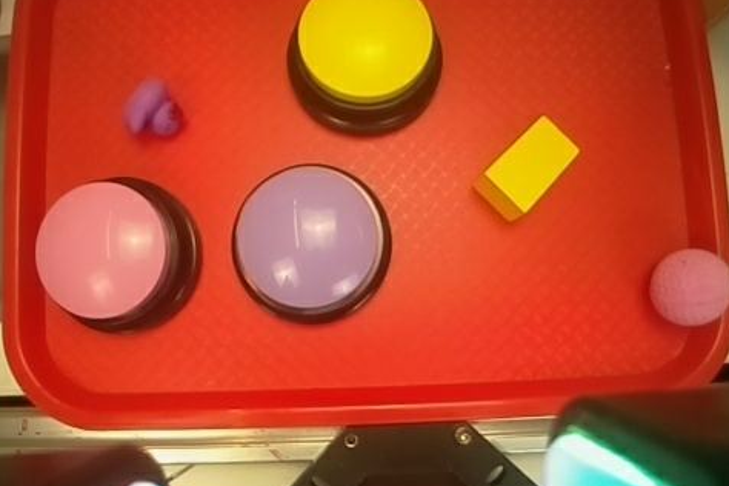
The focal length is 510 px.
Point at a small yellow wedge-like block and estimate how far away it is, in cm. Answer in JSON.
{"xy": [528, 168], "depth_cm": 26.4}
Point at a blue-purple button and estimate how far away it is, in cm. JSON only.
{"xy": [312, 237], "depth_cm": 24.5}
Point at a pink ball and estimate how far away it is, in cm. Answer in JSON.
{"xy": [692, 286], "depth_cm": 25.4}
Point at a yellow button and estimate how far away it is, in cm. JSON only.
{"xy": [365, 37], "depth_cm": 25.1}
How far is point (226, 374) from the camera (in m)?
0.274
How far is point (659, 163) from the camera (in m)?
0.286
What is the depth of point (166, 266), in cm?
24.6
